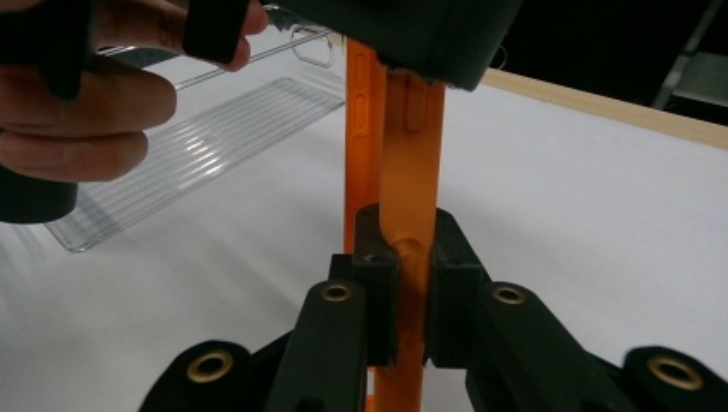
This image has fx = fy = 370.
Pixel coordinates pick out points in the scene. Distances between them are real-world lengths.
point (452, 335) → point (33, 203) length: 14 centimetres
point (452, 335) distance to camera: 8 centimetres
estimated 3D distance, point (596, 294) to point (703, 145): 20 centimetres
